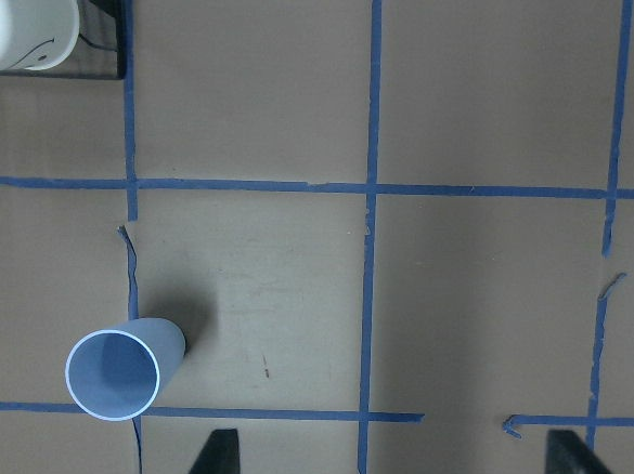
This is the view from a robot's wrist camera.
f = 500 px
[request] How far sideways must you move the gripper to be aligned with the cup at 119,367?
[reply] That's 239 mm left.
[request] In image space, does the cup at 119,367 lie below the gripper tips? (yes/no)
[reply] No.
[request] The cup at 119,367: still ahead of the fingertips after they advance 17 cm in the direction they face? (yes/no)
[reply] Yes
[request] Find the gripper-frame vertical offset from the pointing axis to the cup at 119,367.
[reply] Move 83 mm down.
